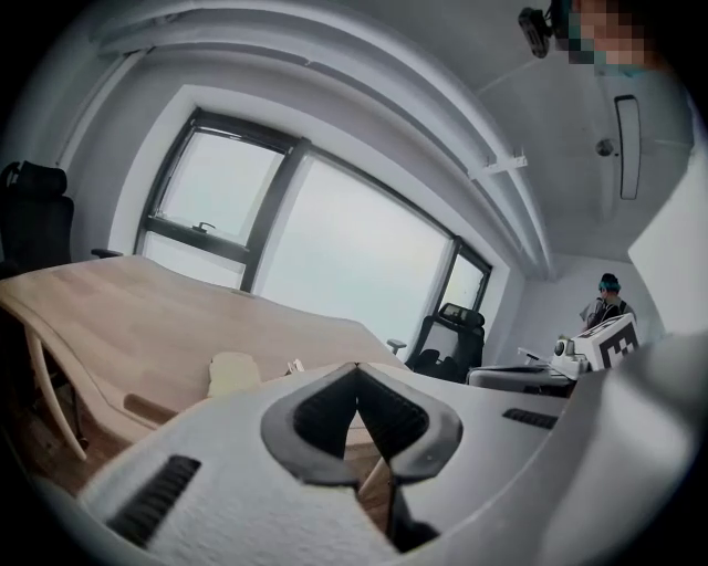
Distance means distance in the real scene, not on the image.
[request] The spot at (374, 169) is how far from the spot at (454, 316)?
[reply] 1.34 m
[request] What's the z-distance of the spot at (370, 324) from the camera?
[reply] 1.47 m
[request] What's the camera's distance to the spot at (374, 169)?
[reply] 1.08 m
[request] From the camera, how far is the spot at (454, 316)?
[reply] 1.29 m
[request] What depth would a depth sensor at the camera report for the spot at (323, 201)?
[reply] 1.14 m
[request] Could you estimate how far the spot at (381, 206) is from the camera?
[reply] 1.31 m
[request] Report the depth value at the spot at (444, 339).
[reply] 1.22 m
